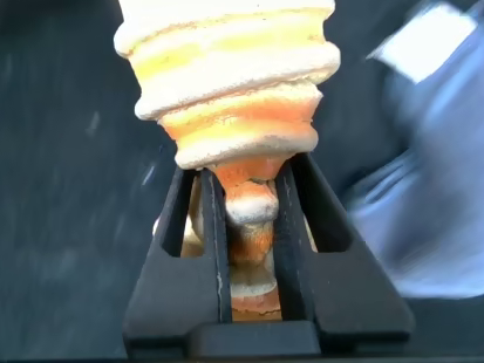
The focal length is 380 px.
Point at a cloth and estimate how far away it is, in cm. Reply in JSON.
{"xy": [448, 211], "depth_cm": 18.3}
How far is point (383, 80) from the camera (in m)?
0.211
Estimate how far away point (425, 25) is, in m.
0.179
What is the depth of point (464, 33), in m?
0.181
